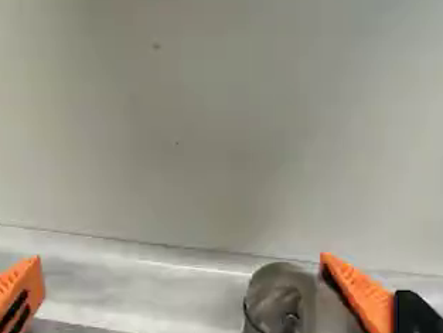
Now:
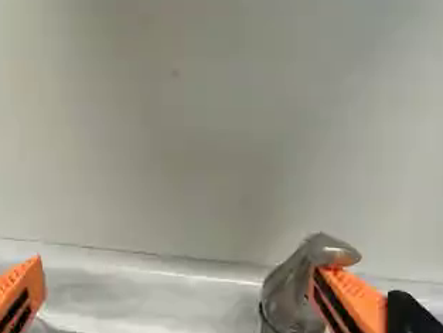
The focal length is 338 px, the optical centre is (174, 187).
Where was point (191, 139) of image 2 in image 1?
[176, 120]
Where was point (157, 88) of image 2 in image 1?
[138, 61]
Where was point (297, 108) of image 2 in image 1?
[293, 87]
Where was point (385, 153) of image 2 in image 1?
[387, 140]
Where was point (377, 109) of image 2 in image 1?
[381, 90]
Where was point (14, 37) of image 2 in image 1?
out of view
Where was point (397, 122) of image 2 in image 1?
[402, 105]
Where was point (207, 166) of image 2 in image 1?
[193, 150]
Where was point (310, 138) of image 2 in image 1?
[306, 121]
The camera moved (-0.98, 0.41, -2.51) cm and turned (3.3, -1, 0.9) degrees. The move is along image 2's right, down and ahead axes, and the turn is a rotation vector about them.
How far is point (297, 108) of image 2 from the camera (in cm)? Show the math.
Same point in image 1: (293, 87)
Lens distortion: small
Without the rotation = (293, 87) rotated by (-3.3, 1, -0.9) degrees = (296, 105)
Shift in y = 105 - 108 = -3 px, too small to triangulate
Depth ≈ 26.7 cm
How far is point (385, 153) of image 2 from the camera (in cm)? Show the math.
Same point in image 1: (387, 140)
Lens distortion: small
Without the rotation = (387, 140) rotated by (-3.3, 1, -0.9) degrees = (393, 156)
Shift in x = 393 - 385 = 8 px, too small to triangulate
Depth ≈ 27.6 cm
